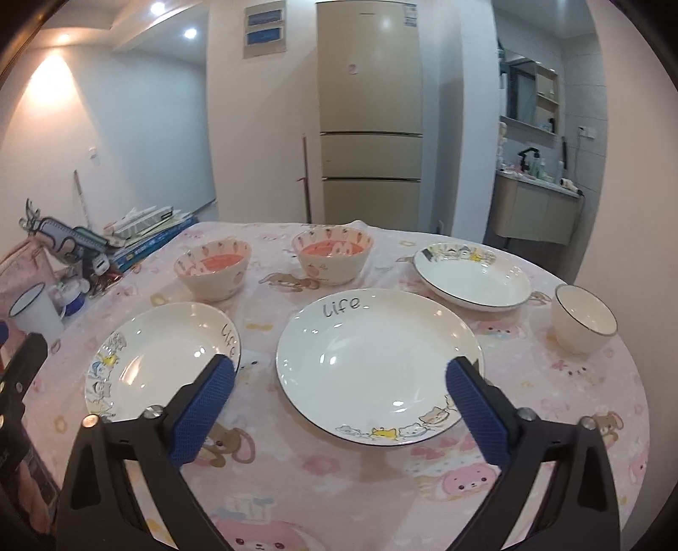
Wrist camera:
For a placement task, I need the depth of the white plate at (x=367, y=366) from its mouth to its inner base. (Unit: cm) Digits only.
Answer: 2.6
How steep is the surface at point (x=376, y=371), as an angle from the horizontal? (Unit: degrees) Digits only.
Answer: 1
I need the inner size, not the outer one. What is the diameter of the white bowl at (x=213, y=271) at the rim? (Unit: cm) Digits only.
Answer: 11.5
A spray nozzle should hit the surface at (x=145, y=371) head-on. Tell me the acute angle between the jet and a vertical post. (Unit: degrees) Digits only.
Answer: 2
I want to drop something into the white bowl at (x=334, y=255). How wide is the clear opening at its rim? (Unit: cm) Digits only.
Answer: 11.4
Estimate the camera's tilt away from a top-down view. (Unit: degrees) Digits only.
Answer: 59
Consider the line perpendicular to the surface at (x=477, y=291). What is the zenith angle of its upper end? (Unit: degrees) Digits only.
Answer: 1
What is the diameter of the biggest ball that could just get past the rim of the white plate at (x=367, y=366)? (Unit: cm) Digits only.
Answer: 18.8
